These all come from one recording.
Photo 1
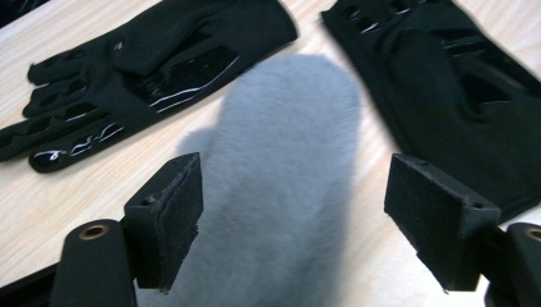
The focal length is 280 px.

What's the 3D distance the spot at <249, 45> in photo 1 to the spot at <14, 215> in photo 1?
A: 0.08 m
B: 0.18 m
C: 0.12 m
B
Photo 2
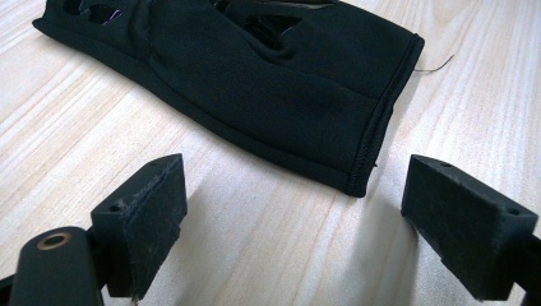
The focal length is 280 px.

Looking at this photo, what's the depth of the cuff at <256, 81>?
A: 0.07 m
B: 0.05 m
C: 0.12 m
C
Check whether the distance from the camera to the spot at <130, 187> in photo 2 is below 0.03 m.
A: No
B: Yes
A
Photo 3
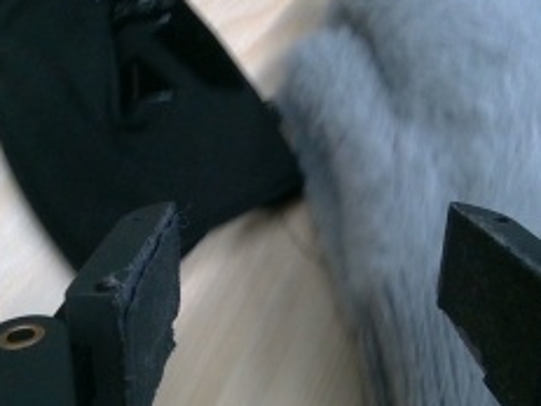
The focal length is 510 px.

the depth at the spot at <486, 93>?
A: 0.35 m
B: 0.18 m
B
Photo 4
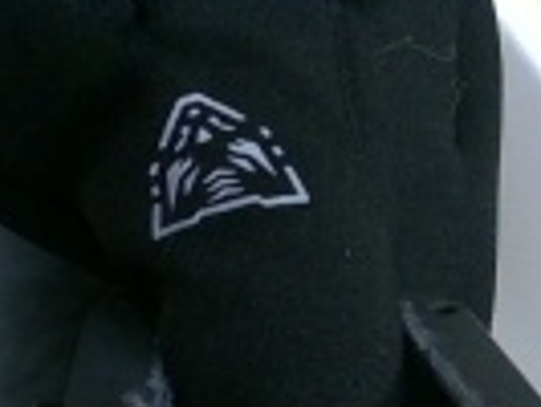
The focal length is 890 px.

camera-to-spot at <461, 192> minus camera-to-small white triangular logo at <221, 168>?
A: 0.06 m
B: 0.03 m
B
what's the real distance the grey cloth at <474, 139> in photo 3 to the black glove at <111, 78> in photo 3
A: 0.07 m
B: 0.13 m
B
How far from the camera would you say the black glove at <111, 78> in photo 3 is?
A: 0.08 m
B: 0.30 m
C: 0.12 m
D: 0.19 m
D
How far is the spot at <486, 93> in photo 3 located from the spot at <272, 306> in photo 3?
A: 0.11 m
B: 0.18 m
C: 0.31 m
A
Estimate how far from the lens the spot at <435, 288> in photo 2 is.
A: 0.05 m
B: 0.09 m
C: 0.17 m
B
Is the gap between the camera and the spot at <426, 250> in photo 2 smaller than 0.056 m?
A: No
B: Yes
A
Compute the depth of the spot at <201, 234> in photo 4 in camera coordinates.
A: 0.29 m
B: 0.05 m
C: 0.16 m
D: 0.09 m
D
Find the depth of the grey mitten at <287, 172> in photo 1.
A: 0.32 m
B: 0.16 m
B
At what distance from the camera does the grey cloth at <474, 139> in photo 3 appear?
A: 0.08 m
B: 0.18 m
B
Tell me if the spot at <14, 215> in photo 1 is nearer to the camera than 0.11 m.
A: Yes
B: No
B
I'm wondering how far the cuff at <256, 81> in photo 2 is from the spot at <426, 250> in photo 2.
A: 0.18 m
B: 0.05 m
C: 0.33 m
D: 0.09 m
D
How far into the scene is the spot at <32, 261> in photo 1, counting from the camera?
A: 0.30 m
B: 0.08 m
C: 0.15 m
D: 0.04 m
C
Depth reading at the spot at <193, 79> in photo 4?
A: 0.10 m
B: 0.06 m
A
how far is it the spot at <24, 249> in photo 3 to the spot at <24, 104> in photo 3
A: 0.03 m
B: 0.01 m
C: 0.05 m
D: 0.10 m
C
